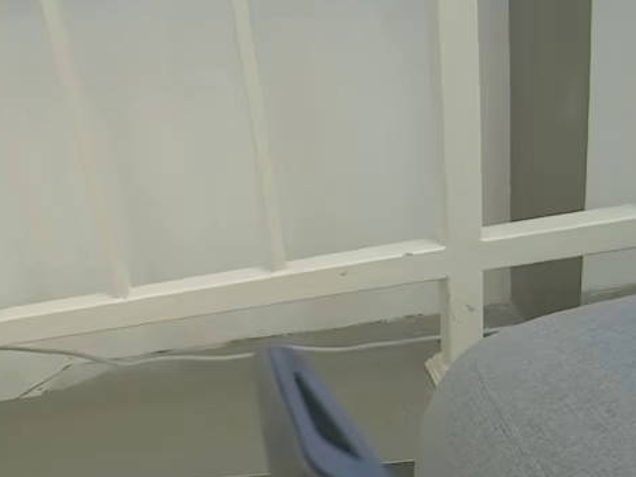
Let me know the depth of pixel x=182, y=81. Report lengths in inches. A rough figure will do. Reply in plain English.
That's 36 inches.

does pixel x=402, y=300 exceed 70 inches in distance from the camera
no

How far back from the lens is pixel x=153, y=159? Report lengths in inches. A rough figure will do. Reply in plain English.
The camera is 37 inches from pixel x=153, y=159.

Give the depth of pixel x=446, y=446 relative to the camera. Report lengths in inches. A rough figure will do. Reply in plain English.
18 inches.

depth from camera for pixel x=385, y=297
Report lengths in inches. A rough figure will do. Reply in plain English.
About 40 inches from the camera.

